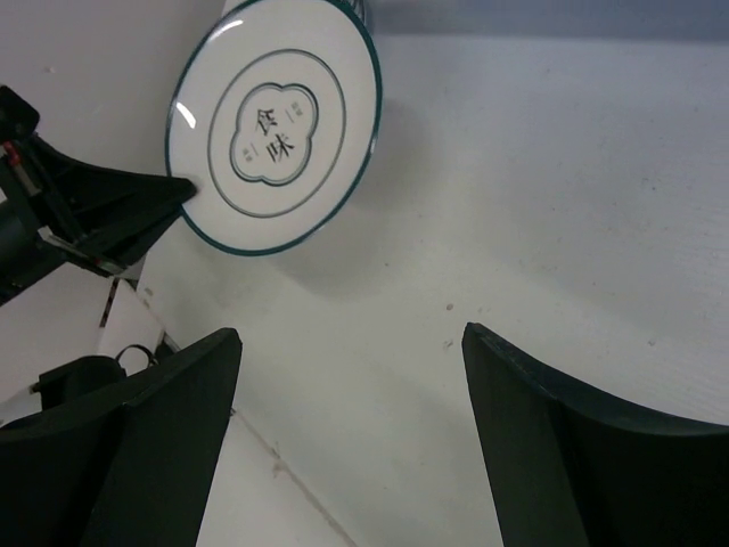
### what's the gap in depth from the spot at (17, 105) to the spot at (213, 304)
8.1 inches

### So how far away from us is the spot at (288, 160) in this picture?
11.6 inches

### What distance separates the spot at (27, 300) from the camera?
26.8 inches

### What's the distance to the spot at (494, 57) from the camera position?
13.2 inches

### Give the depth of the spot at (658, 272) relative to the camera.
9.7 inches

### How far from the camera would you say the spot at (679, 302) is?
9.4 inches

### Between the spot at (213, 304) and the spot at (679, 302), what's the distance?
18.4 inches

